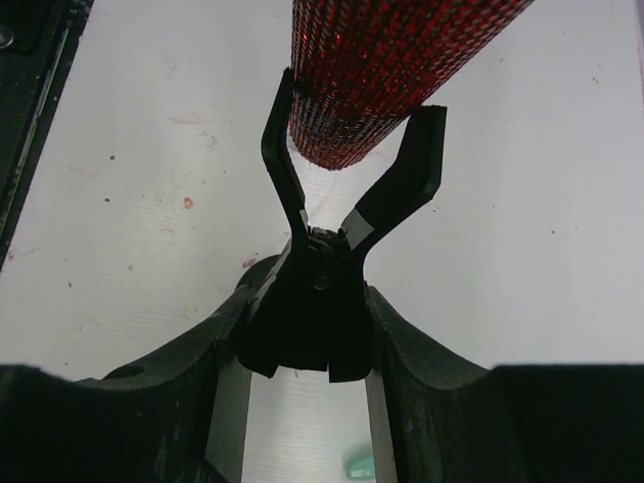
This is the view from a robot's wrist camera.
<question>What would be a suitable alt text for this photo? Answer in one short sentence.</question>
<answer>A black gripper reaches towards a red mesh-textured object above a marked white surface.</answer>
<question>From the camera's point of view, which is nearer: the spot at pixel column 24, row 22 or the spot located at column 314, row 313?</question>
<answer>The spot located at column 314, row 313</answer>
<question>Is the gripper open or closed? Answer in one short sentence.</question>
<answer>The gripper is open.</answer>
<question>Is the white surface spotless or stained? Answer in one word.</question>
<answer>Stained</answer>
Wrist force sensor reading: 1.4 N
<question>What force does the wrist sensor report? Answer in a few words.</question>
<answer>1.4 N</answer>
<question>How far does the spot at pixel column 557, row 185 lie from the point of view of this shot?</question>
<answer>~47.8 cm</answer>
